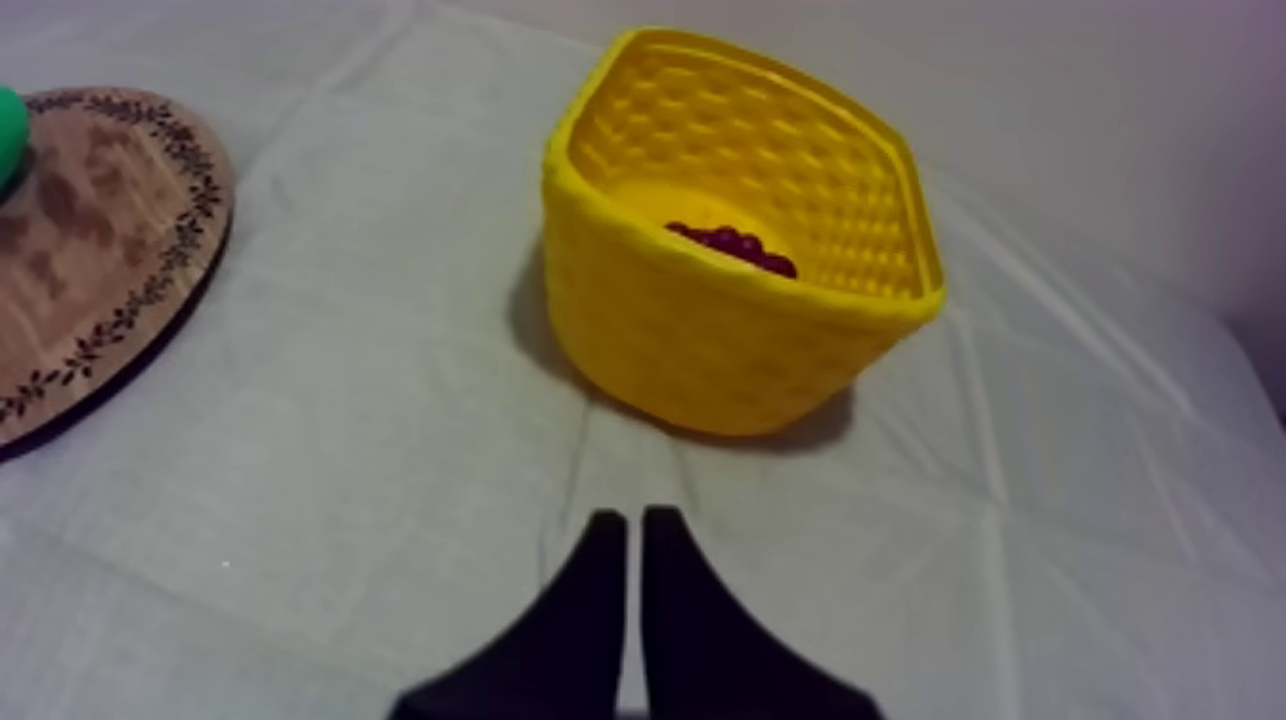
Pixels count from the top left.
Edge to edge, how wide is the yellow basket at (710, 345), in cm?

Best guess: 15.7 cm.

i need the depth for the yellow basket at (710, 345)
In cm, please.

Maybe 29.1 cm.

